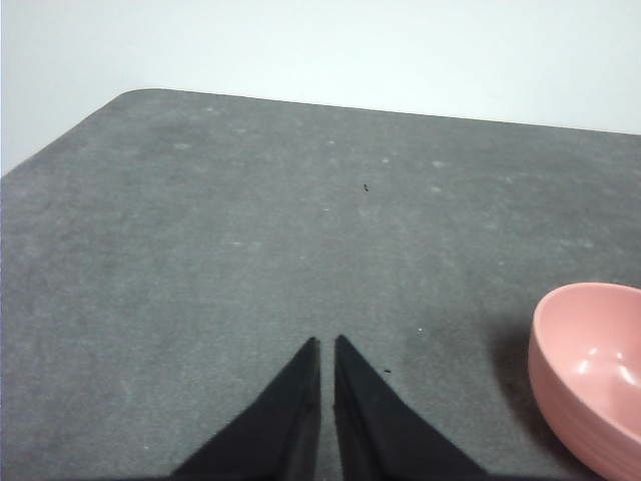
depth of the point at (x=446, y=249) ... 397 millimetres
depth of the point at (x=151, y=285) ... 323 millimetres
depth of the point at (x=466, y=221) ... 441 millimetres
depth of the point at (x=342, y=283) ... 343 millimetres
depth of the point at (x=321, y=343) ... 289 millimetres
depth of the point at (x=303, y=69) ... 692 millimetres
